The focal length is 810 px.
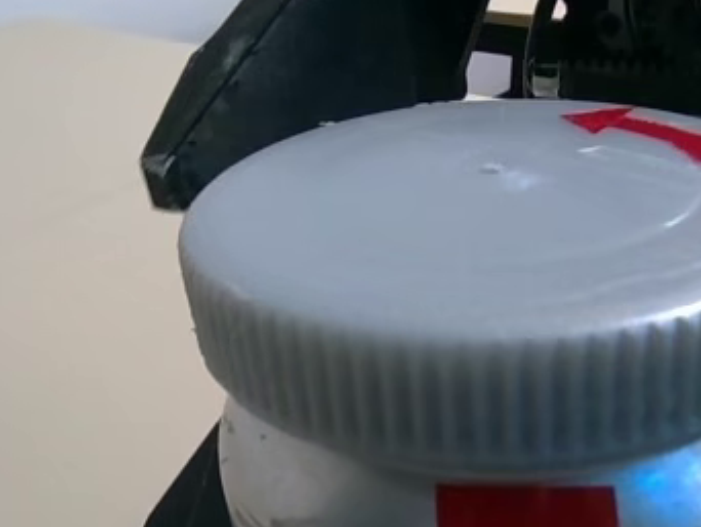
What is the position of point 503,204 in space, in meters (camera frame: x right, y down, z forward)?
(0.015, -0.006, 0.077)

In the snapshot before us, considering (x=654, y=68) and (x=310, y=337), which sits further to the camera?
(x=654, y=68)

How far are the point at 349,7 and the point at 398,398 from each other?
85 mm

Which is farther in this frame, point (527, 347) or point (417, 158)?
point (417, 158)

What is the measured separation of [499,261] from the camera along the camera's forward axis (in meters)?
0.067

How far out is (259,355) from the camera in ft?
0.221

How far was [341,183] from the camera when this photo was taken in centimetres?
8.5

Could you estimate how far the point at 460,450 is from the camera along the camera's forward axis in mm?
62

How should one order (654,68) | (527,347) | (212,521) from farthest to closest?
1. (654,68)
2. (212,521)
3. (527,347)

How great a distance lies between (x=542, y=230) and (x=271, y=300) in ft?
0.081

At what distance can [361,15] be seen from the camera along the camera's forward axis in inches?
5.22

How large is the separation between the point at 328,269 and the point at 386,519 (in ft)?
0.072

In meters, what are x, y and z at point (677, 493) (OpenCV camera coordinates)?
(0.028, 0.020, 0.066)

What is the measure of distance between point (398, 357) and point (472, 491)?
0.014 meters

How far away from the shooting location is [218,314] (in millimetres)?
70

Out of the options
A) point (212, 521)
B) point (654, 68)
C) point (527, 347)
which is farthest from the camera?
point (654, 68)

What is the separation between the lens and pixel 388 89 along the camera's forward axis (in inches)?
5.52

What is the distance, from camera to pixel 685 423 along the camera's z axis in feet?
0.202

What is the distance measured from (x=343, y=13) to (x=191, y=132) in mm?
34

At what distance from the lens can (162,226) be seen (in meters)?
0.518

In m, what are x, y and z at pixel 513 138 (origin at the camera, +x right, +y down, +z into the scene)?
(0.019, -0.014, 0.093)

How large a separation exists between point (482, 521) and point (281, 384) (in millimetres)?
20
